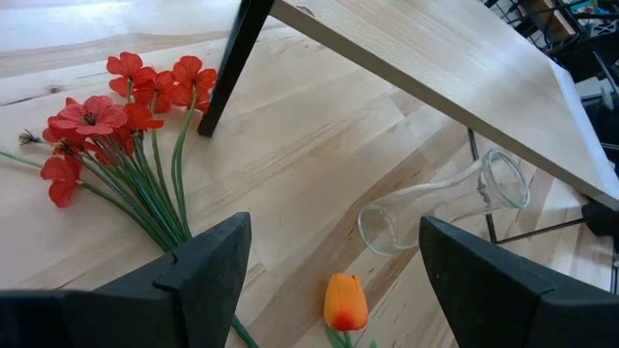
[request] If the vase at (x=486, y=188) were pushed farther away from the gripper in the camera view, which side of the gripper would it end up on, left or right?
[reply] Right.
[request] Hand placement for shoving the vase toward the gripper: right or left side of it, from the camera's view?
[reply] Right.
